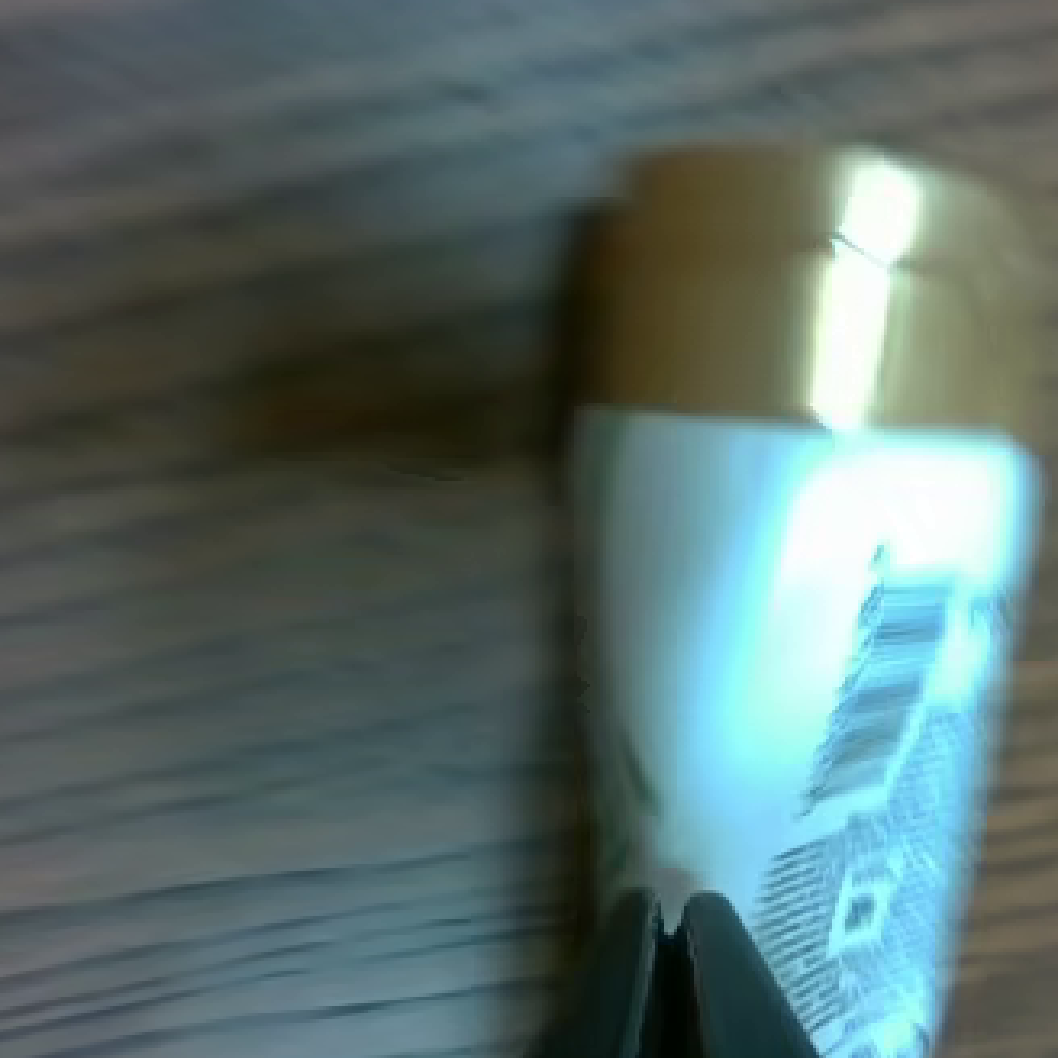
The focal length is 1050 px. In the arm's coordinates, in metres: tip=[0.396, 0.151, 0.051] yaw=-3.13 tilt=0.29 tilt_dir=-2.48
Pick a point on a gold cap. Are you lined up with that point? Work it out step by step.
Gold cap: at (775, 220)
Where the gripper would land: (574, 712)
Gap right in the image ≈ 0.024 m
Gap up in the image ≈ 0.067 m
Image right, in the arm's axes = (cos(yaw), sin(yaw)) = (cos(-3.13), sin(-3.13)) = (-1.000, -0.012)
Image up, in the arm's axes = (-sin(yaw), cos(yaw)) = (0.012, -1.000)
Move = gap right × image right + gap up × image up = 0.024 × (-1.000, -0.012) + 0.067 × (0.012, -1.000) = (-0.023, -0.067) m
Goal = tip + move = (0.396, 0.151) + (-0.023, -0.067) = (0.373, 0.084) m
Length of the move = √((-0.023)² + (-0.067)²) = 0.071 m
Lined up (within 0.02 m)? 0.071 ≥ 0.02, so no
